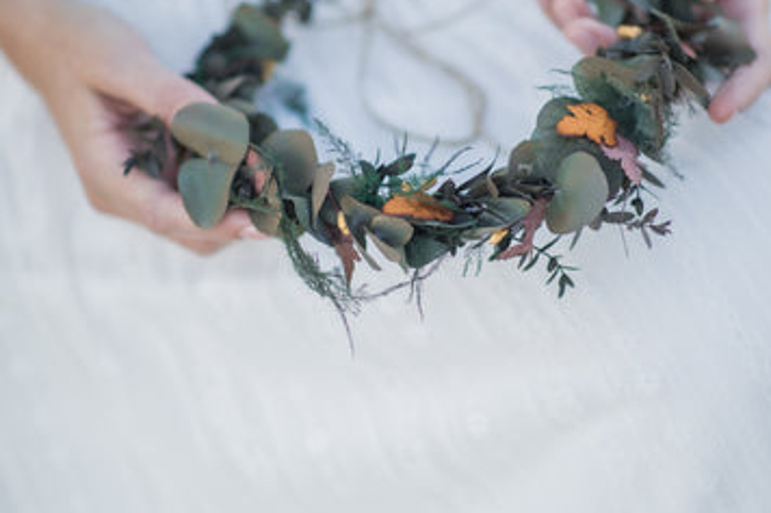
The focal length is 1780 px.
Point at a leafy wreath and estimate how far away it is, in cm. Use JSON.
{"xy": [449, 198], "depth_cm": 64.2}
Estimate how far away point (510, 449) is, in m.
0.691
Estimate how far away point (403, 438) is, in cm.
70.2
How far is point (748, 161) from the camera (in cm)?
70.5
